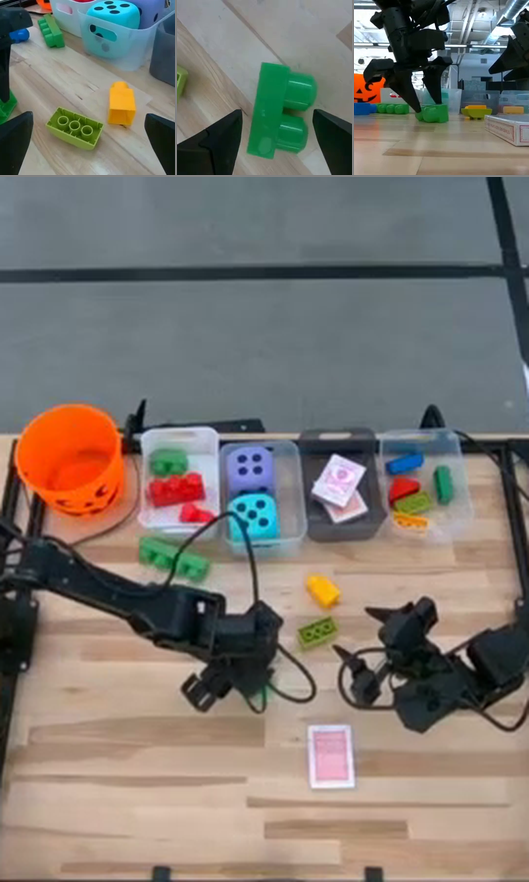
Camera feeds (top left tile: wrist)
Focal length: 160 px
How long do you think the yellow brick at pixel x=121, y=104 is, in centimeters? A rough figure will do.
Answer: 6 centimeters
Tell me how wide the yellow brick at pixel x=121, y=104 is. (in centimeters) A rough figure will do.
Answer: 3 centimeters
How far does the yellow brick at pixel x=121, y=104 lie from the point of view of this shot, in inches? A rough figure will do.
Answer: 8 inches
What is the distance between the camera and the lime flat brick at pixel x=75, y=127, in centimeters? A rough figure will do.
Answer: 20 centimeters
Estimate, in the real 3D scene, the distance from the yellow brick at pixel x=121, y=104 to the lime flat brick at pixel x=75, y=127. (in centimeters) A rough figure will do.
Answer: 6 centimeters
